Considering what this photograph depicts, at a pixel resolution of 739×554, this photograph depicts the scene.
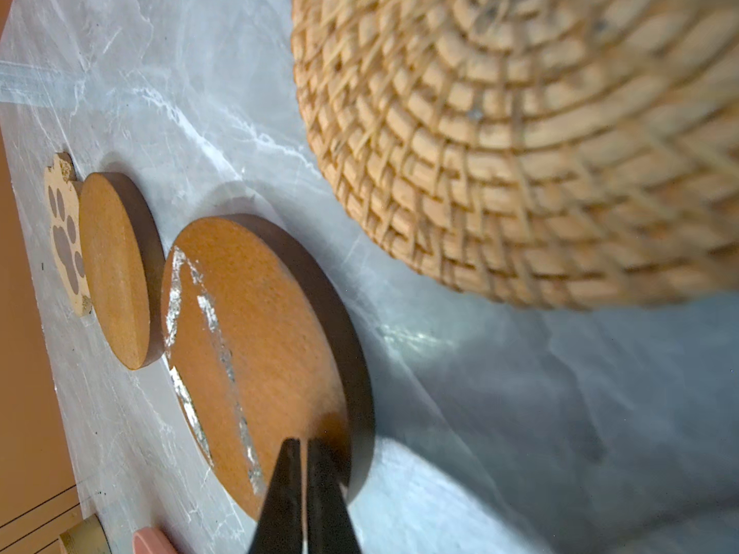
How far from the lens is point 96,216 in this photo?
177 millimetres

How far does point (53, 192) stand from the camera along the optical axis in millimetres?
242

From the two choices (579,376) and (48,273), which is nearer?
(579,376)

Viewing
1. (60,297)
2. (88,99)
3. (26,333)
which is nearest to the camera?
(88,99)

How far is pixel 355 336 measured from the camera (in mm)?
96

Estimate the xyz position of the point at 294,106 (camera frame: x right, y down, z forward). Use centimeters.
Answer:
(-2.1, -4.5, 9.4)

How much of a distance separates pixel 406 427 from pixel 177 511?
0.695 feet

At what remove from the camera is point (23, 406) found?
457 millimetres

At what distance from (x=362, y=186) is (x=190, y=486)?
206 mm

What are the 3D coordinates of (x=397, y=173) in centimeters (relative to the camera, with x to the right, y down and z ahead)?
(0.5, -2.1, 7.5)

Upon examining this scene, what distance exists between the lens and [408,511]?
0.100m

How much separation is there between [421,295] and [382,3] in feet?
0.192

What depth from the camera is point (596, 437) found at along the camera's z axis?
0.236ft

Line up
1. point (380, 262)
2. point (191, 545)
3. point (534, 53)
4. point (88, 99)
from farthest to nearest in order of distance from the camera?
point (191, 545) → point (88, 99) → point (380, 262) → point (534, 53)

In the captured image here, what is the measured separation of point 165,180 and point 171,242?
0.027 metres

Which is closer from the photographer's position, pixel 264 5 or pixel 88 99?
pixel 264 5

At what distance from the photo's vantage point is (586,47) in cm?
5.6

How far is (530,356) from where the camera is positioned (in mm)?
75

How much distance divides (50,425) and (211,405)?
1.980 ft

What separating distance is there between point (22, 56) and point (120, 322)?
0.894 ft

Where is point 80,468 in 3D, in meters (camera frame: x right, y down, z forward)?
(-0.396, 0.249, 0.427)

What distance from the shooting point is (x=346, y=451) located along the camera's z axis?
93mm
